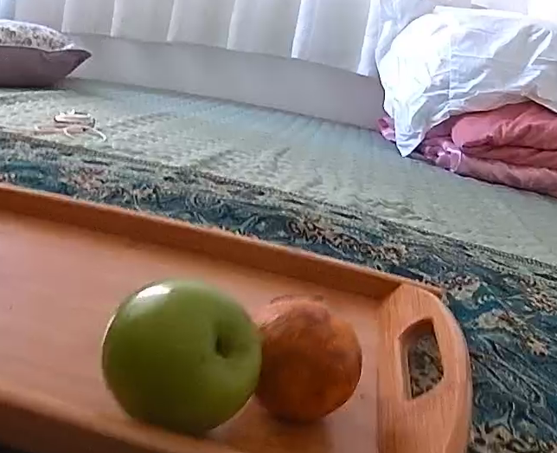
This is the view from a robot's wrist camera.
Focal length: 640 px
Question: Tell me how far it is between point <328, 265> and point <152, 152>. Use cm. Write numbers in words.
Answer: Forty-five centimetres

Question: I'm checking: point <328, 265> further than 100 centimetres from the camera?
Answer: No

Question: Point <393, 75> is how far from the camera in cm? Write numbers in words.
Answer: One hundred fifty-four centimetres

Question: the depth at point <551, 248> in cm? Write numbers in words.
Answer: Eighty-two centimetres

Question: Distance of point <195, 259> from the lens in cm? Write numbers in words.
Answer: Forty-three centimetres

